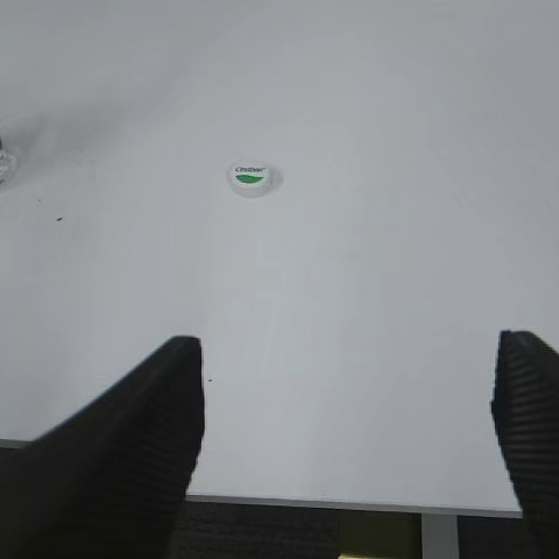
Along the tool axis, the bottle sits beyond the tool tip by 348 mm.
For alignment with the bottle, the direction of travel is left.
